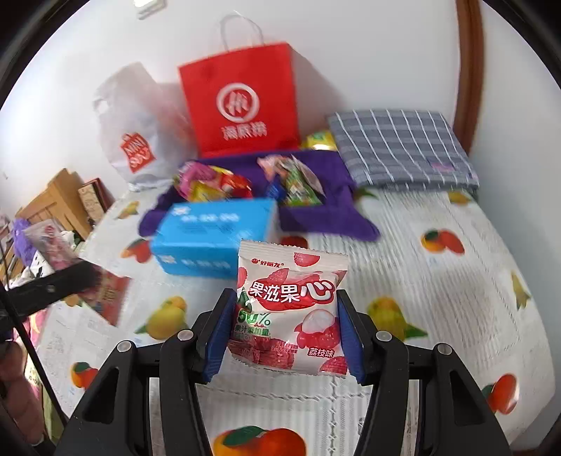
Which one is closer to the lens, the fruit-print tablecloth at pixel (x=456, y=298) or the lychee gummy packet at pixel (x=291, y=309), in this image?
The lychee gummy packet.

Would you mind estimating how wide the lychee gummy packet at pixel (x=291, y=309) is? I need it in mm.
Approximately 51 mm.

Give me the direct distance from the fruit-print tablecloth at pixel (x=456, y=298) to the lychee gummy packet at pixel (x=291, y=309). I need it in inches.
Approximately 8.9 in.

